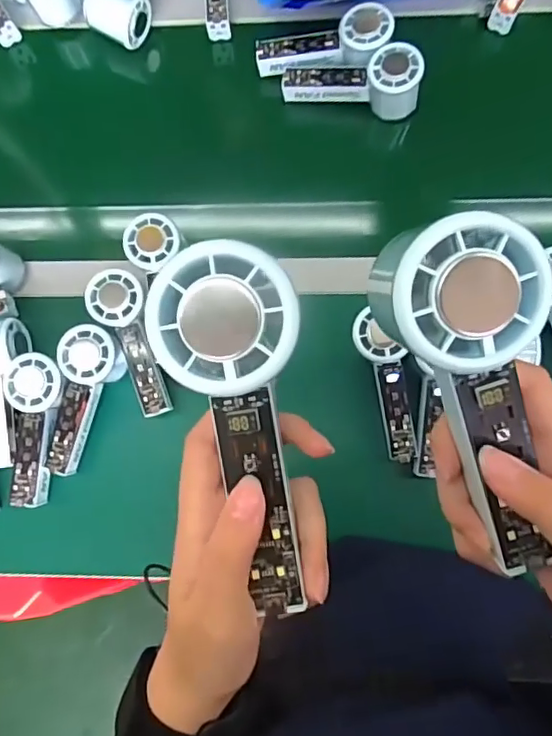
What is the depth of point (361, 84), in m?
0.589
